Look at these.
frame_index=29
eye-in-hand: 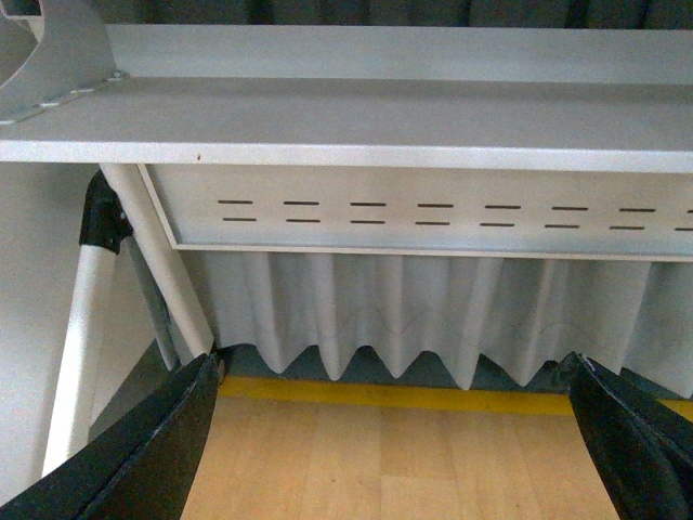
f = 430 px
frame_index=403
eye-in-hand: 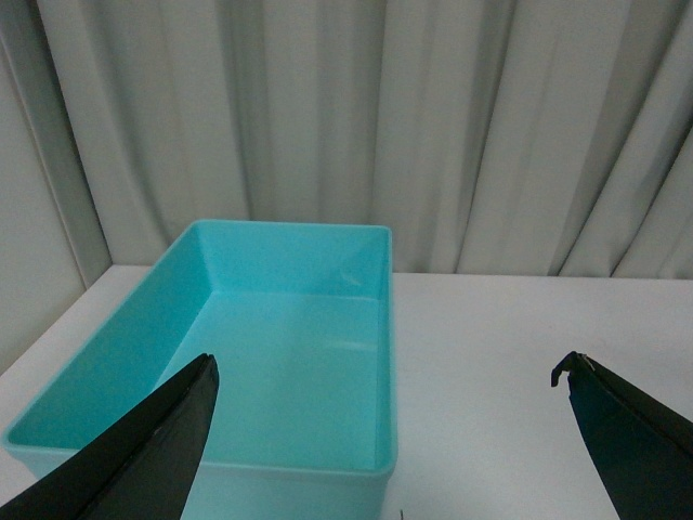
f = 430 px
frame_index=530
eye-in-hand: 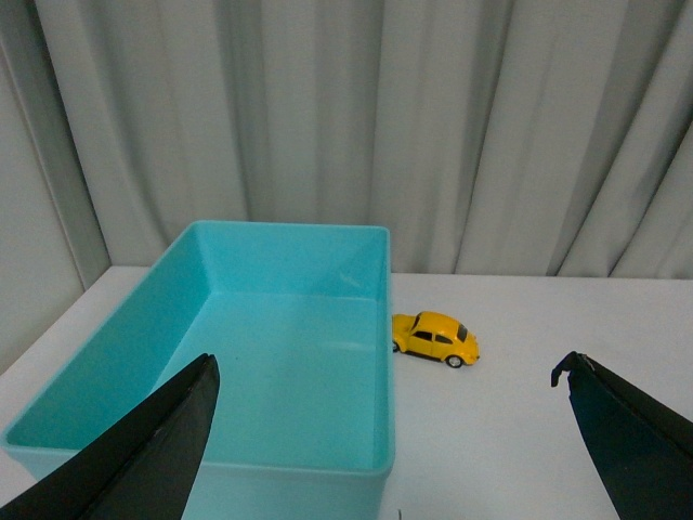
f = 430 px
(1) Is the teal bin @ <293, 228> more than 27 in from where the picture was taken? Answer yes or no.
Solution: no
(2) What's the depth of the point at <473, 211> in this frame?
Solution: approximately 22.0 in
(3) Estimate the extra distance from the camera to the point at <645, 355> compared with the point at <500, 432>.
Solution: approximately 3.7 in
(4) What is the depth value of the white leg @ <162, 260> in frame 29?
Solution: approximately 23.6 in
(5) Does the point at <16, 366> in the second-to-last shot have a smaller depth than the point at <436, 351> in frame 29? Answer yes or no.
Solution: yes
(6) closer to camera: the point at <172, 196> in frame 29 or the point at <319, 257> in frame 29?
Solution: the point at <172, 196> in frame 29
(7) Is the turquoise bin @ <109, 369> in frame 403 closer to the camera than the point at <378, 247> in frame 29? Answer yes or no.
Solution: yes
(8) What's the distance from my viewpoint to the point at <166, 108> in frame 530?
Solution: approximately 19.9 in
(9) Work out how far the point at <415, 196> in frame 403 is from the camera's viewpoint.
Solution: approximately 21.8 in
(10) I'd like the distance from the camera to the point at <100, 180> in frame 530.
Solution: approximately 21.6 in
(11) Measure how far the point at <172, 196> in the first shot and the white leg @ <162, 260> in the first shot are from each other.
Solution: approximately 3.7 in
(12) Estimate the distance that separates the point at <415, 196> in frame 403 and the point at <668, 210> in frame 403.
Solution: approximately 12.6 in
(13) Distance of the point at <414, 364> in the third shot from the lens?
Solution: approximately 18.3 in
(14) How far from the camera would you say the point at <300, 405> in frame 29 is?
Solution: approximately 31.2 in
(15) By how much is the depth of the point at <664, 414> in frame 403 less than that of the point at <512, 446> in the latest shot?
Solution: 11.9 in
